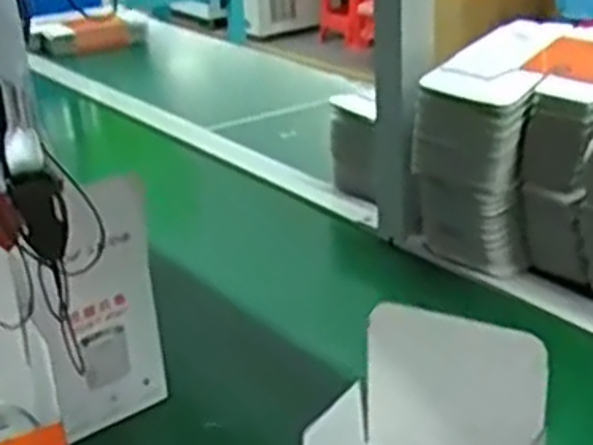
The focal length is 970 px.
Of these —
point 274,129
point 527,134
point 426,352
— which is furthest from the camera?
point 274,129

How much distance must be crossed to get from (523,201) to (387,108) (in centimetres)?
14.5

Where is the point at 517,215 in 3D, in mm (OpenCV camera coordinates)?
(189, -6, 825)

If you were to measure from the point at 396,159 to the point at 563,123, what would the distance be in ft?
0.494

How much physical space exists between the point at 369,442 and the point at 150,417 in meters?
0.262

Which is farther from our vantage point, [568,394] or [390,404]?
[568,394]

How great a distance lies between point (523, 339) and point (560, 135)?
0.451 m

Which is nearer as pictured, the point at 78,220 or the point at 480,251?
the point at 78,220

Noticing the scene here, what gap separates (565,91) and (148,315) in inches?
15.14

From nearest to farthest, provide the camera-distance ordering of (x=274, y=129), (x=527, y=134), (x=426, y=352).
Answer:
1. (x=426, y=352)
2. (x=527, y=134)
3. (x=274, y=129)

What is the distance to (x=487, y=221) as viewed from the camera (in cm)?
81.0

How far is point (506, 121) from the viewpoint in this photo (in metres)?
0.772

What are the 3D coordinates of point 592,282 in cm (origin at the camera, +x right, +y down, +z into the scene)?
(24.4, 4.9, 78.9)

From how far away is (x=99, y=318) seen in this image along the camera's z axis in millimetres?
626

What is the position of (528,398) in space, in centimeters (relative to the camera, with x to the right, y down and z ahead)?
(9.7, 7.3, 39.7)

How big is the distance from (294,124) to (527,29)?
41.3 cm

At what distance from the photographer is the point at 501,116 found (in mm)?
772

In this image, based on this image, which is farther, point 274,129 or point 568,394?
point 274,129

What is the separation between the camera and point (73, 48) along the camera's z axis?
173.4 centimetres

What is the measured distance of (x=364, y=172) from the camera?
937 mm

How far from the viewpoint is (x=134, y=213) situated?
2.030 ft

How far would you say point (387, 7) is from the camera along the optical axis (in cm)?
82.0

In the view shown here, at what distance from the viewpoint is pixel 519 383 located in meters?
0.398
